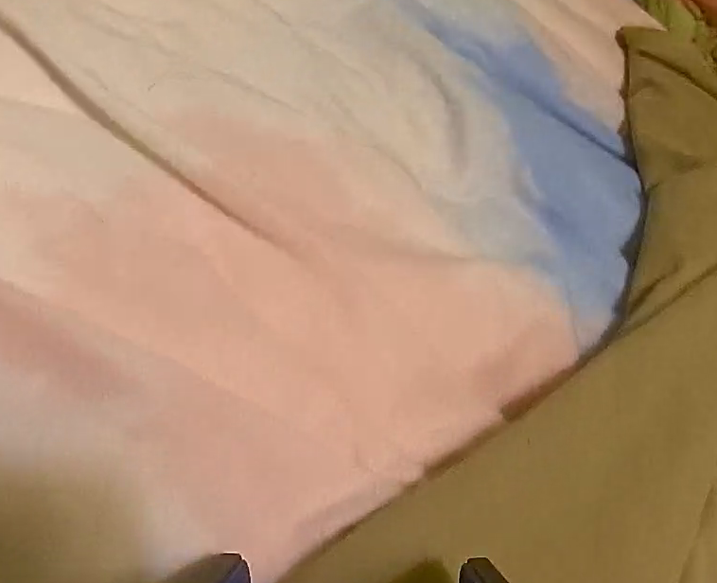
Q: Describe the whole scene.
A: A pale fabric with soft pink and blue patches fills most of the view, with a few creases running across it. An olive-brown fabric lies along the right and lower right. Two dark gripper tips poke in at the bottom edge.
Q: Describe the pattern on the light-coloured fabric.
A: It has soft, blurry patches of pink, cream and blue that blend into one another.
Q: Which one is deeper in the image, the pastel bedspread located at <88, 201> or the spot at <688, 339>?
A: spot at <688, 339>
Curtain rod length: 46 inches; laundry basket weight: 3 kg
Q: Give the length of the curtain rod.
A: 46 inches
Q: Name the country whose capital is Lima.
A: Peru
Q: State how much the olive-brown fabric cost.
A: The photo can't show its price.
